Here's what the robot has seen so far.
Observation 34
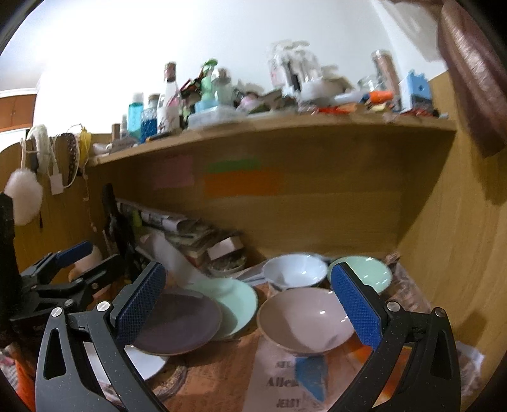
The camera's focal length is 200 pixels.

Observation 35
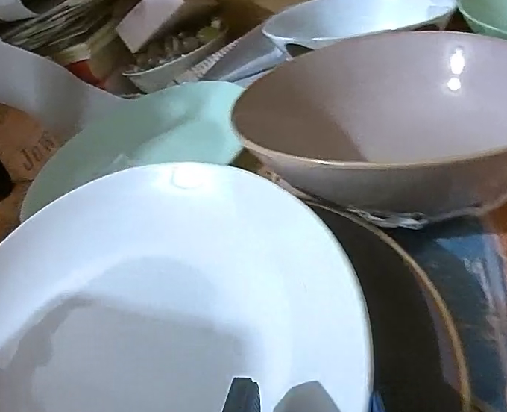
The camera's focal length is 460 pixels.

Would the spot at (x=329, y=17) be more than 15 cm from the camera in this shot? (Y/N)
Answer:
Y.
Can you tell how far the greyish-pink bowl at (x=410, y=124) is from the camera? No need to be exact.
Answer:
25 cm.
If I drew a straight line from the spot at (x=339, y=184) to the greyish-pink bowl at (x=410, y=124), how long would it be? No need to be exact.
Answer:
12 cm.
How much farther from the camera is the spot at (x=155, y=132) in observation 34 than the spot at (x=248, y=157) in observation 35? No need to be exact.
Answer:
5 cm.
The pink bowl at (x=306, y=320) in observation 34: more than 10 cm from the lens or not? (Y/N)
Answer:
Y.
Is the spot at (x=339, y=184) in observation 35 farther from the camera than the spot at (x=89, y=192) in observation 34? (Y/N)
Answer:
N.
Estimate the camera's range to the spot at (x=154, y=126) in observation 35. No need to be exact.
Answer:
37 cm.
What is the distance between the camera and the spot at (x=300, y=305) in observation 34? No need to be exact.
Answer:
32 cm.
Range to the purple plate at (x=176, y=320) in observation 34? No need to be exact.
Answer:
31 cm.
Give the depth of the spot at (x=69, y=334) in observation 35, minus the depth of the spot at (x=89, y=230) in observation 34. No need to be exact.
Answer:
-20 cm.
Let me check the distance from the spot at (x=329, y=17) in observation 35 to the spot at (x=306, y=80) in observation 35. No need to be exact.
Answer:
16 cm.
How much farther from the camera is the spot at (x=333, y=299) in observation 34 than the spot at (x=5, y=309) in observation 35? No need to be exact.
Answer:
10 cm.
